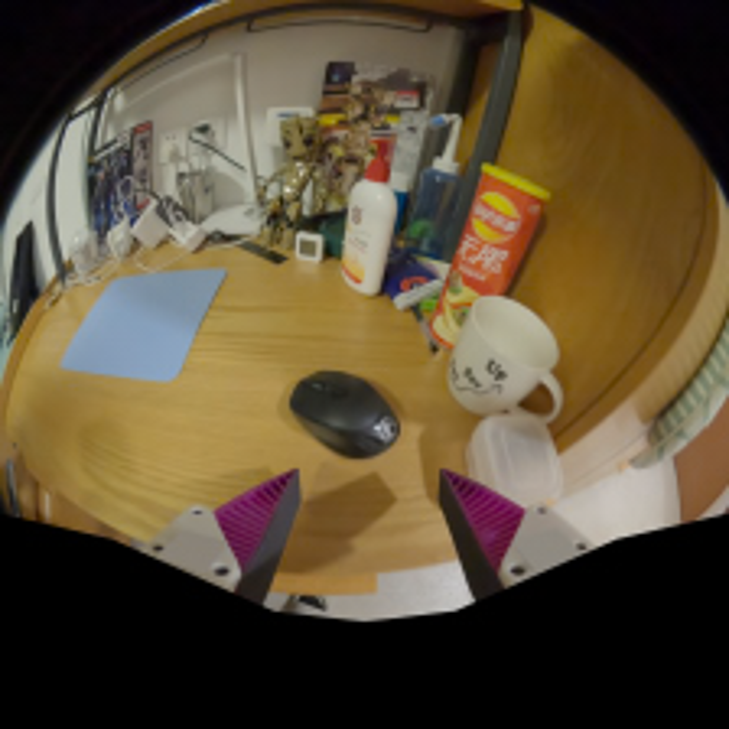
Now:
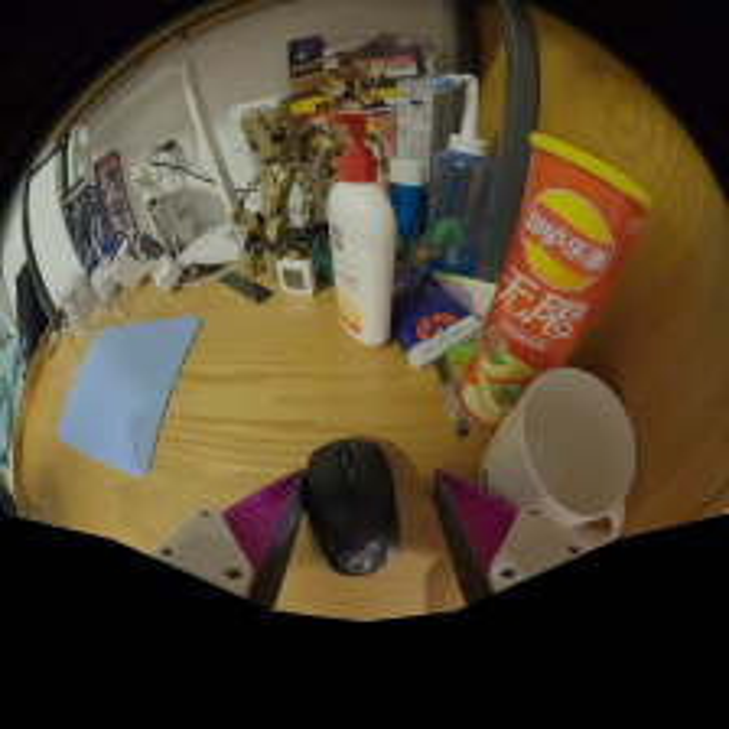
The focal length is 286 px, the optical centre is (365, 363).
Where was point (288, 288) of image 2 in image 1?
[300, 255]
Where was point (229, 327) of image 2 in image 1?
[253, 277]
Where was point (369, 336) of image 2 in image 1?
[367, 286]
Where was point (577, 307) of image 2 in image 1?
[502, 253]
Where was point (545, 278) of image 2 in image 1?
[483, 236]
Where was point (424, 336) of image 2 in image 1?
[406, 289]
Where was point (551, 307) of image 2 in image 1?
[487, 253]
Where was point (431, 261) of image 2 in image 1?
[408, 249]
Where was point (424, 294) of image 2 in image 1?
[405, 264]
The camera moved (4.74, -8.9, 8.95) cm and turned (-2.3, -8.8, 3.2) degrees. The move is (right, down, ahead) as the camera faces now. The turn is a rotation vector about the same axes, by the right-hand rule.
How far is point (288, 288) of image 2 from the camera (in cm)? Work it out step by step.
Match in image 1: (300, 255)
Lens distortion: too large to triangulate
Depth ≈ 32.4 cm
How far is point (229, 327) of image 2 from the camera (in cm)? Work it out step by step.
Match in image 1: (253, 277)
Lens distortion: too large to triangulate
Depth ≈ 29.9 cm
